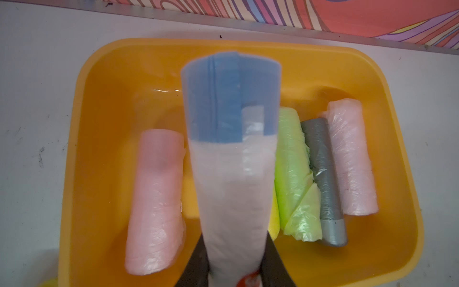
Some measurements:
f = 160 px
Q1. Tell me the width of the pink roll at pixel column 155, row 229 in the real world.
A1. roughly 4.9 cm

Q2. i need the depth for the pink roll at pixel column 155, row 229
A2. roughly 16.4 cm

Q3. Tell me the distance from the viewpoint to the green roll at pixel column 297, row 190.
A3. roughly 18.0 cm

